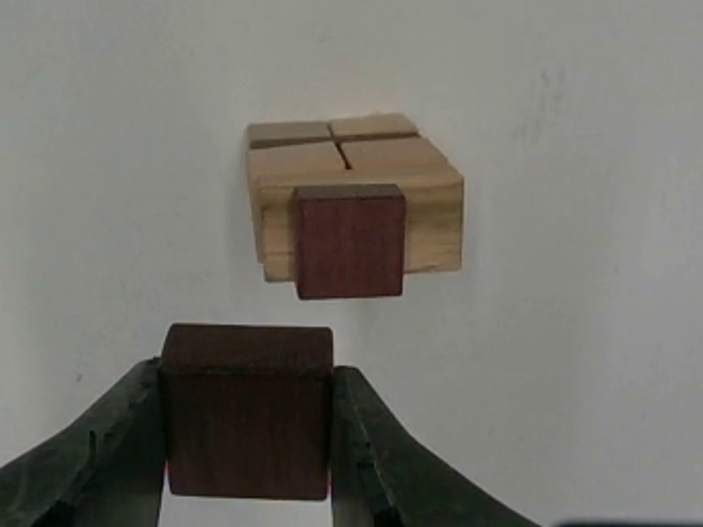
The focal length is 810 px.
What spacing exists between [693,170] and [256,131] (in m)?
0.181

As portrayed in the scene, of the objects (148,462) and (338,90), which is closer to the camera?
(148,462)

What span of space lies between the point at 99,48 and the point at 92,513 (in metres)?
0.241

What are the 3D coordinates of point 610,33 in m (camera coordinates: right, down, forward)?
(0.098, -0.088, 0.317)

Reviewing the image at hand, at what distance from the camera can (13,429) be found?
13.60 inches

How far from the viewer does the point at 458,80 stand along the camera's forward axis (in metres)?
0.316

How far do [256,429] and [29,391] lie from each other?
23.7 centimetres

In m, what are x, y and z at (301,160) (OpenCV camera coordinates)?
(-0.016, -0.033, 0.254)

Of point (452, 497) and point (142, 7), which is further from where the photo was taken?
point (142, 7)

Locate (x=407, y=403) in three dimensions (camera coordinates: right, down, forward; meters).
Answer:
(0.025, 0.063, 0.365)

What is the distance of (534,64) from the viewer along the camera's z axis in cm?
31.7

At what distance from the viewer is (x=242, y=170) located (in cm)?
31.7

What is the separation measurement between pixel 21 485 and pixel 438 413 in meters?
0.299

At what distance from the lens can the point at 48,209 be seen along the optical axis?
0.312 m

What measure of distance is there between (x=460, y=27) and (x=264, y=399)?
21.3 centimetres

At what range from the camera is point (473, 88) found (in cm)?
31.7

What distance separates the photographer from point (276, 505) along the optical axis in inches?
14.85

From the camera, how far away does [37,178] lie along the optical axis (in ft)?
1.006

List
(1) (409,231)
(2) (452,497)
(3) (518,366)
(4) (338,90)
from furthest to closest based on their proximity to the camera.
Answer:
(3) (518,366), (4) (338,90), (1) (409,231), (2) (452,497)

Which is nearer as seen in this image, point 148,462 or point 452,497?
point 452,497

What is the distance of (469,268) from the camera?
1.132 ft

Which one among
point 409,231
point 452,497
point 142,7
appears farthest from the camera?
point 142,7

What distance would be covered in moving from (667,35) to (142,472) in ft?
0.919
